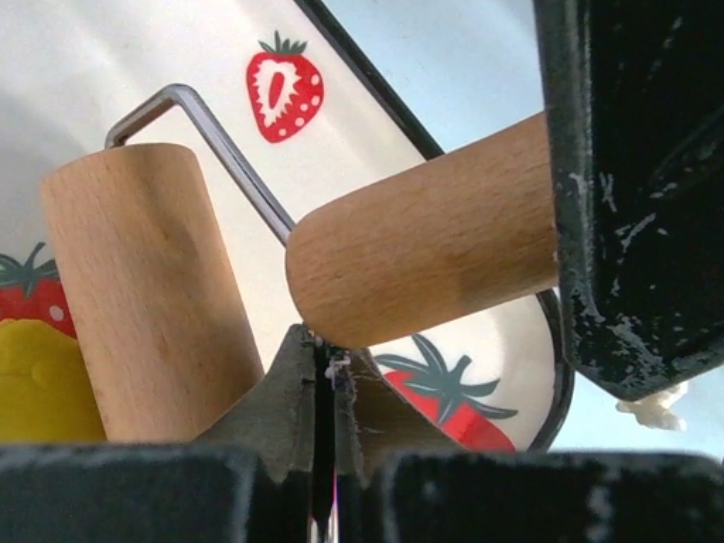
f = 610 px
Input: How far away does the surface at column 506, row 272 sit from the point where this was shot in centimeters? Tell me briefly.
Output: The camera is 9.9 centimetres from the surface at column 506, row 272.
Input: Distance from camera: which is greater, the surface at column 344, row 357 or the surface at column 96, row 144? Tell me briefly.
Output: It's the surface at column 96, row 144.
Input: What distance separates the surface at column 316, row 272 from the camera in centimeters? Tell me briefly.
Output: 10.7 centimetres, roughly.
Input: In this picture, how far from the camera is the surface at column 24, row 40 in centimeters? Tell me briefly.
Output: Its depth is about 18.4 centimetres.
